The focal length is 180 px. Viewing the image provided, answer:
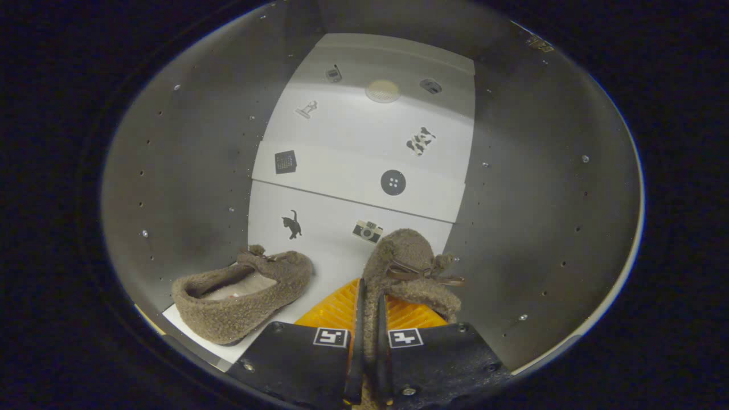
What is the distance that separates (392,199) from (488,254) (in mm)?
169

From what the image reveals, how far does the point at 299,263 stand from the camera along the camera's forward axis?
0.782 ft

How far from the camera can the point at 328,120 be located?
0.263 m

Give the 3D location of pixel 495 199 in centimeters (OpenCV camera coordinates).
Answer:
(15.7, -1.1, 18.9)

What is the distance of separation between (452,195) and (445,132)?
0.124 metres

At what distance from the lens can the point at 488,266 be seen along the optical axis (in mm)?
169

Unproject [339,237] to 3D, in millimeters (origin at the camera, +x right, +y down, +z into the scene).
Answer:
(-49, 58, 293)

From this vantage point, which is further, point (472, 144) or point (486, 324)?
point (472, 144)

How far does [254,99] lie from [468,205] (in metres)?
0.389

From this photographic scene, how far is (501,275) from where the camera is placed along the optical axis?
0.141 m

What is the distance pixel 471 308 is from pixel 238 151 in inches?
16.21

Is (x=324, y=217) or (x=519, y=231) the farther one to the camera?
(x=324, y=217)

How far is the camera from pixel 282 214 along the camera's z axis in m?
0.286

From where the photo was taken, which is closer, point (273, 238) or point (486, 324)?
point (486, 324)

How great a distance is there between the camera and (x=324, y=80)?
0.246 m

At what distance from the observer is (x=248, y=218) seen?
29.0cm

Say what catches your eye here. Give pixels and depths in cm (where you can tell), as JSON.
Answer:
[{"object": "back panel", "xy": [364, 131], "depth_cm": 26.7}, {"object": "shoe cabinet", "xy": [188, 171]}]

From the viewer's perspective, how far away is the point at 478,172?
241 mm
